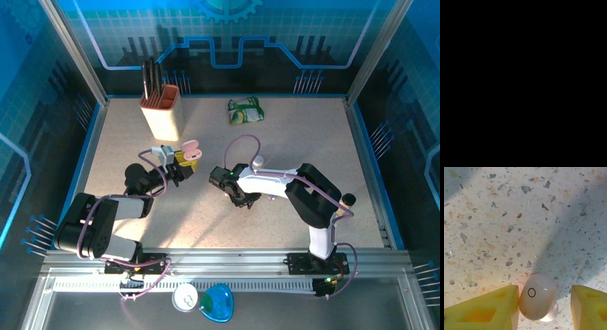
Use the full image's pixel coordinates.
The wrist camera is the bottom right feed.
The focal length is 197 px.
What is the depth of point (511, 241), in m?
0.088
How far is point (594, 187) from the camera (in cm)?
9.5
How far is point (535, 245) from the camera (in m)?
0.093
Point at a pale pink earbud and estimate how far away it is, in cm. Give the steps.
Pixel: (538, 296)
Edges: (538, 273), (538, 320)
Size in pixels = 320 - 273 = 47 px
Actual size ≈ 2.1 cm
Depth = focal length · actual size / size in pixels = 197 · 2.1 / 47 = 8.8 cm
